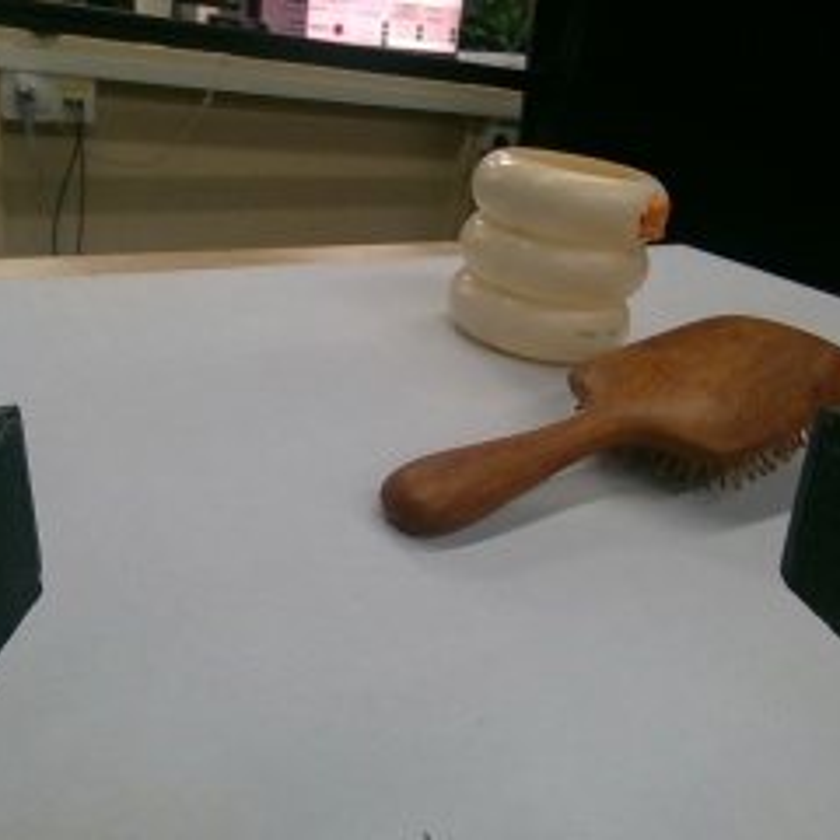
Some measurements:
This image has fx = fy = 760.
Q: depth from camera for the brush handle @ column 456, row 484
A: 25.4 cm
Q: For a two-finger grasp, how wide is the brush handle @ column 456, row 484?
A: 2.2 cm
